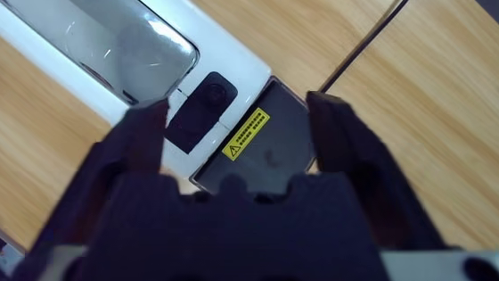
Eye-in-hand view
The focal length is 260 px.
is the black button located at <205, 104> thinner than 4 centimetres across
A. Yes
B. No
A
How long is the black button located at <205, 104> from one end to the other?
A. 10 centimetres
B. 1 centimetre
C. 5 centimetres
D. 2 centimetres
C
distance from the yellow warning label located at <244, 135> to the black button located at <205, 104>?
A. 6 centimetres
B. 14 centimetres
C. 3 centimetres
A
Tell me: the black button located at <205, 104> or the yellow warning label located at <244, 135>, which is nearer the camera?
A. the black button
B. the yellow warning label
A
